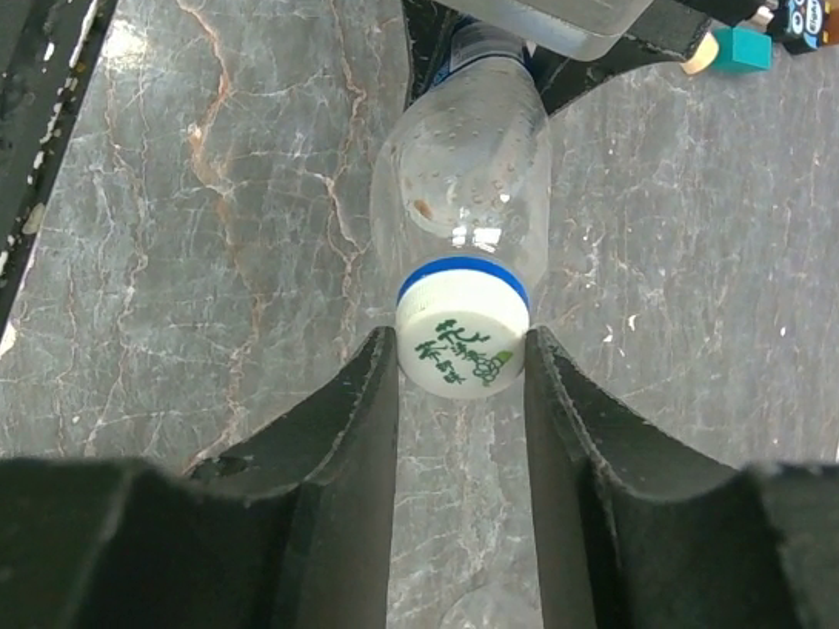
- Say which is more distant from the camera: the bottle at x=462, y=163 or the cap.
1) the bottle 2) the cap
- 1
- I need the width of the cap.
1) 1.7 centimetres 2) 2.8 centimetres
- 2
